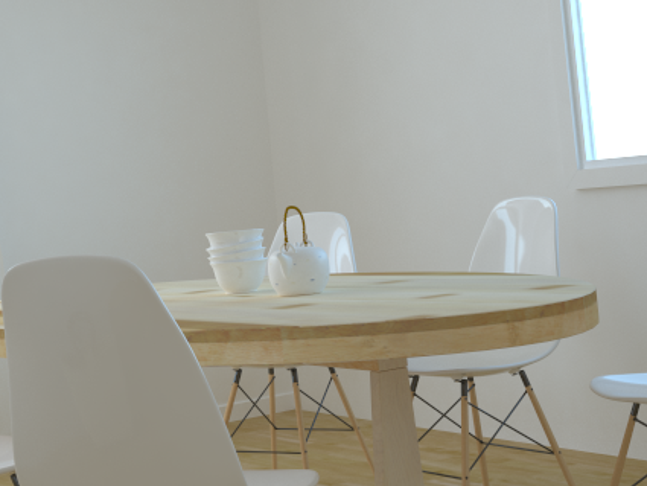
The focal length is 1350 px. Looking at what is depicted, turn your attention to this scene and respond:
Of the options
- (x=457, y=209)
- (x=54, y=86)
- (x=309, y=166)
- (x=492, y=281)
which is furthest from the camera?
(x=309, y=166)

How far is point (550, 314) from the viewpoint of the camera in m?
2.47

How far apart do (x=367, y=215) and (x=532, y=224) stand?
1799mm

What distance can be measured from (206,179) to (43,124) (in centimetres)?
80

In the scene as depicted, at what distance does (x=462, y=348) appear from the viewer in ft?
7.88

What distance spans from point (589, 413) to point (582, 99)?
107cm

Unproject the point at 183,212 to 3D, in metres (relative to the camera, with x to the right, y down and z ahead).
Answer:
(-0.61, -0.13, 5.91)

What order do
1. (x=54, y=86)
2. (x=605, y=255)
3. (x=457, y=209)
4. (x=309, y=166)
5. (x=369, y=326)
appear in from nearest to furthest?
(x=369, y=326) < (x=605, y=255) < (x=457, y=209) < (x=54, y=86) < (x=309, y=166)

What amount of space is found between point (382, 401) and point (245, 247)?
74cm

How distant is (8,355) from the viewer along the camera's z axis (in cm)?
217

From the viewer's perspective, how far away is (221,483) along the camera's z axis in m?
2.08

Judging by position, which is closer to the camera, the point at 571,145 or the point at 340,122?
the point at 571,145

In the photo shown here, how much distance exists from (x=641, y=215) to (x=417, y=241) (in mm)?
1160

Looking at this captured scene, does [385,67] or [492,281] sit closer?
[492,281]

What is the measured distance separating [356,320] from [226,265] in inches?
39.9

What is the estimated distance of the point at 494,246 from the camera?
398 cm

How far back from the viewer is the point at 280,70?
6049 millimetres

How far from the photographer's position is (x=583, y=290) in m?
2.67

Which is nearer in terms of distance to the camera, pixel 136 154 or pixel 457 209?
pixel 457 209

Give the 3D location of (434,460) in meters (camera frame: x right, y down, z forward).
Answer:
(0.39, 0.75, 4.80)

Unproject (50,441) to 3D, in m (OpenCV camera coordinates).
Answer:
(-0.43, 0.31, 2.16)

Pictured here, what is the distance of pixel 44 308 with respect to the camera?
2075mm

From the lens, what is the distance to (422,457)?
487 cm
